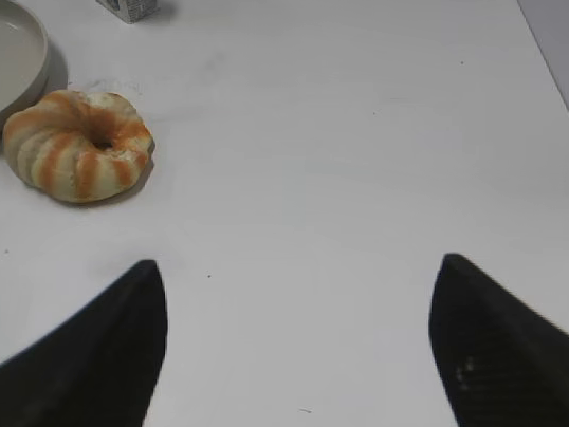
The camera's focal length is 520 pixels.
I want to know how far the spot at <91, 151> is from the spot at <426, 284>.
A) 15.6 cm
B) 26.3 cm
B
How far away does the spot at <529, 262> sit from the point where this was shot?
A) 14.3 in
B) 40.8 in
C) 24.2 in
A
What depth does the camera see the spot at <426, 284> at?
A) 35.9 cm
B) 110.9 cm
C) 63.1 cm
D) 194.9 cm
A
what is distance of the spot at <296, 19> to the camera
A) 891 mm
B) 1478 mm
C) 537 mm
C
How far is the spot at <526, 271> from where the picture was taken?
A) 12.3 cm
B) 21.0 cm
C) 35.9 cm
C
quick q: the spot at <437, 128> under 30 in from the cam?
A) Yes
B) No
A
